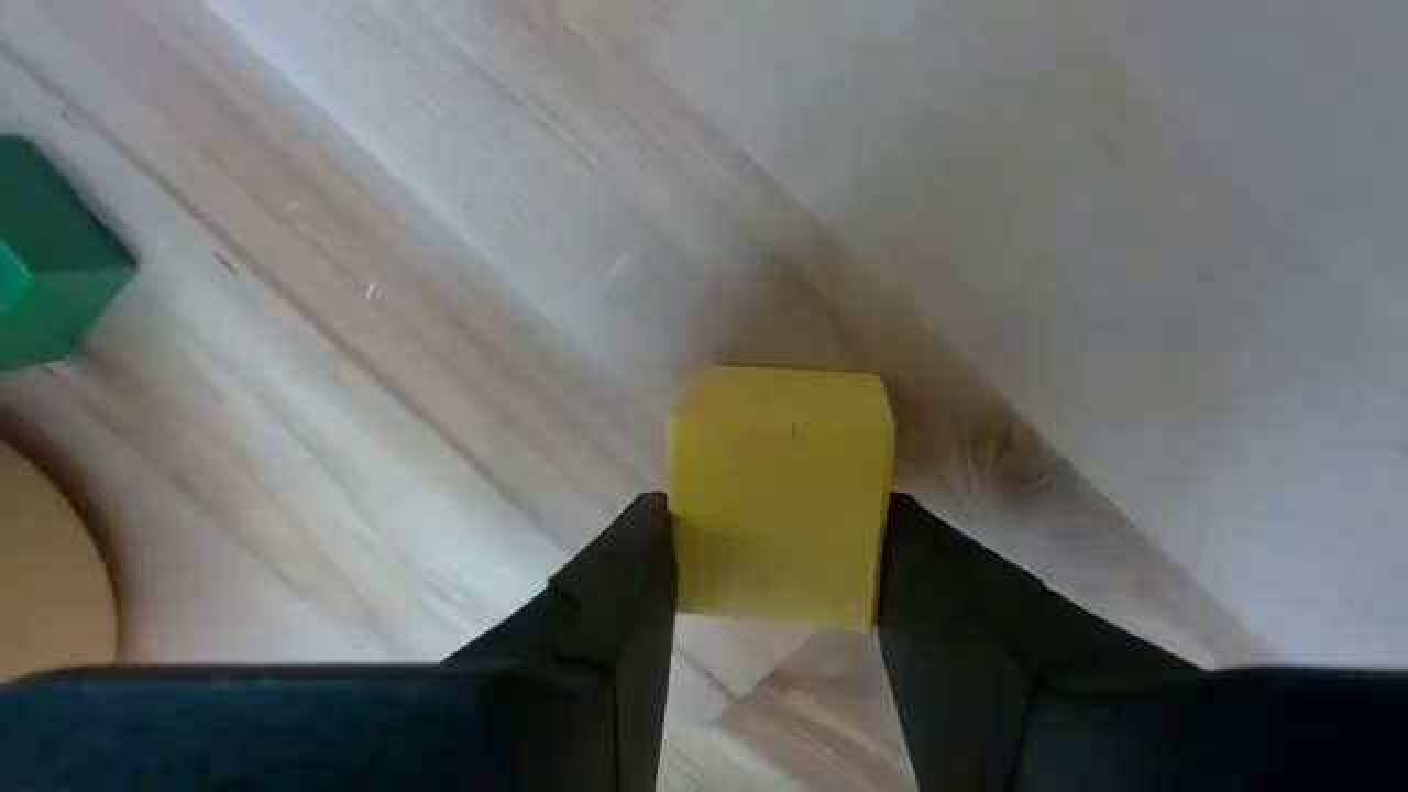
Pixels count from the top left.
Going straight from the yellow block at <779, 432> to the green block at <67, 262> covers 13.3cm.
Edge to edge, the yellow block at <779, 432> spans 2.9cm.
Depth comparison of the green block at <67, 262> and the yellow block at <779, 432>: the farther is the green block.
